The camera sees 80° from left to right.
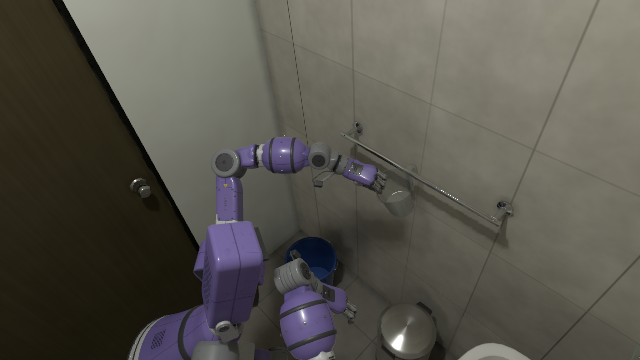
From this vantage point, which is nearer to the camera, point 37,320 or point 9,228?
point 9,228

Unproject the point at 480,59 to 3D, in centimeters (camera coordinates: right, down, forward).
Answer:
(38.1, -28.6, 91.0)

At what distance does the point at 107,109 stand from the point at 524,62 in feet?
4.08

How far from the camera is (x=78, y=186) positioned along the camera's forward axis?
4.407 ft

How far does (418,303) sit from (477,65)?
3.803ft

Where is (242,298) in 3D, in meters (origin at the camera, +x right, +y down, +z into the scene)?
(-0.172, 0.263, 0.849)

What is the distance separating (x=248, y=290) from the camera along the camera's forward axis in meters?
0.84

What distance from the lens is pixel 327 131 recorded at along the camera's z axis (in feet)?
5.23

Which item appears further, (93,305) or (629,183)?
(93,305)

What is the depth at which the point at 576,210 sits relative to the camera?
0.95 meters

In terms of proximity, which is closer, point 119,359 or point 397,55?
point 397,55

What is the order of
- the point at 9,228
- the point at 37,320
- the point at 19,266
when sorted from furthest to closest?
1. the point at 37,320
2. the point at 19,266
3. the point at 9,228

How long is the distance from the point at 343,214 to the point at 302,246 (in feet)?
1.27

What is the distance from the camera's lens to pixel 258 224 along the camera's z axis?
216.1 cm

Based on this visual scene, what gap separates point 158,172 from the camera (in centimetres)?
152.8

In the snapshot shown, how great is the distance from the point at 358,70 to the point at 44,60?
3.034ft

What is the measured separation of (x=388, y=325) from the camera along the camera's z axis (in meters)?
1.65

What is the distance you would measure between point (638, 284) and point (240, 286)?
0.95 m

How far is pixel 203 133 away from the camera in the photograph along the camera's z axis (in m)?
1.59

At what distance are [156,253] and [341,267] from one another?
3.428ft

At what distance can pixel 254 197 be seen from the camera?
6.631ft

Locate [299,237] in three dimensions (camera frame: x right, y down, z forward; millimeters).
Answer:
(-132, 370, 2465)

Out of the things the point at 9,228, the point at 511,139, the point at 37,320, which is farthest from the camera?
the point at 37,320
